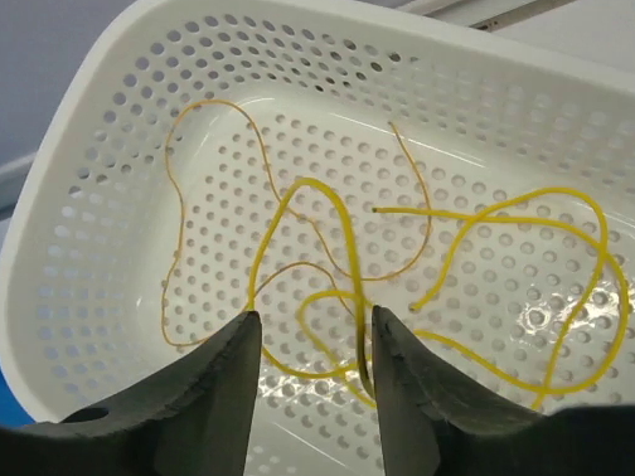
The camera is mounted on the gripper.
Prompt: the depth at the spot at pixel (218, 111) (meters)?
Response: About 0.330 m.

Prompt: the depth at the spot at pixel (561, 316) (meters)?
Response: About 0.250 m.

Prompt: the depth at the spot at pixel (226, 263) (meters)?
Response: About 0.316 m.

